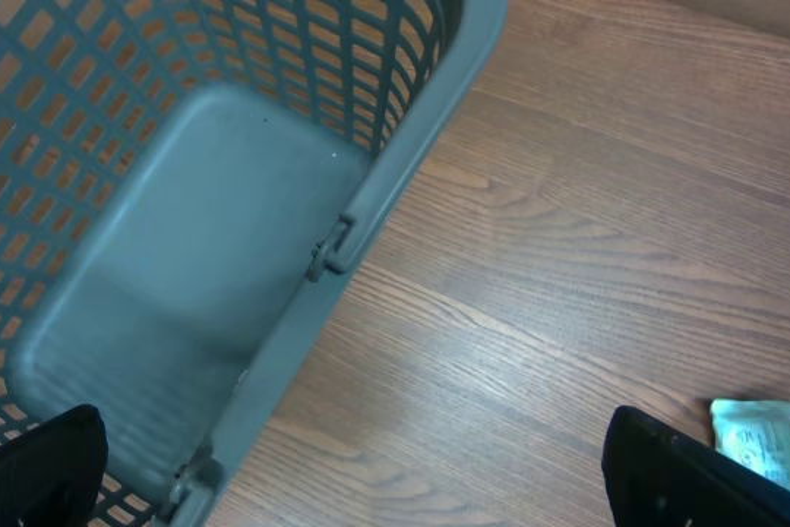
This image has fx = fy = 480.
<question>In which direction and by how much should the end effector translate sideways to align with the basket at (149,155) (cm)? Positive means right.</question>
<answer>-19.3</answer>
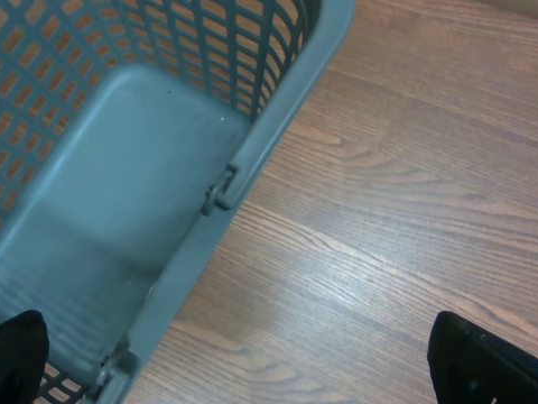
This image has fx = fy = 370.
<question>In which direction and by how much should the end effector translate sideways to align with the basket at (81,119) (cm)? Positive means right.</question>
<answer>-19.5</answer>
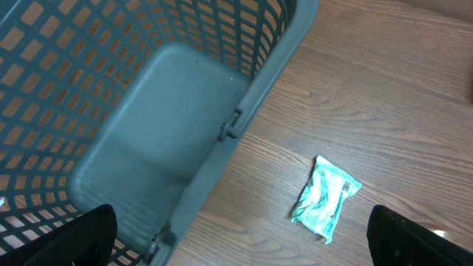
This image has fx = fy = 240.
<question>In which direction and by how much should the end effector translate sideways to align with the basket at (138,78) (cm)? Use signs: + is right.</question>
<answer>-19.4</answer>
